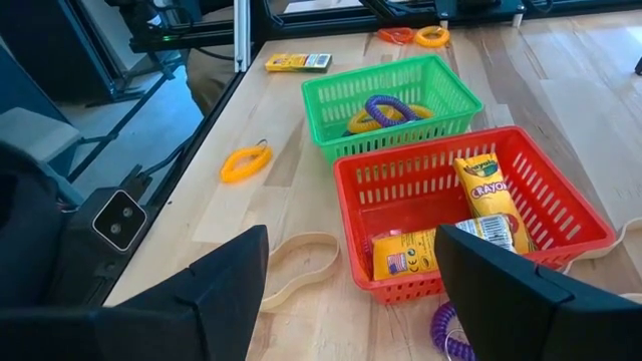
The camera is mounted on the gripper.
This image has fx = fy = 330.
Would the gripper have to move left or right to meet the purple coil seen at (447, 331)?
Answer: right
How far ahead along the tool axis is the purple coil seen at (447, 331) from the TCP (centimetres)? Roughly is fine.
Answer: approximately 7 cm
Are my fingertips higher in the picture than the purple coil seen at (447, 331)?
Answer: yes
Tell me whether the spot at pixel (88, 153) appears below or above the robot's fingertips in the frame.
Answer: above
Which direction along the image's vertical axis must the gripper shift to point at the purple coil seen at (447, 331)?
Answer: down
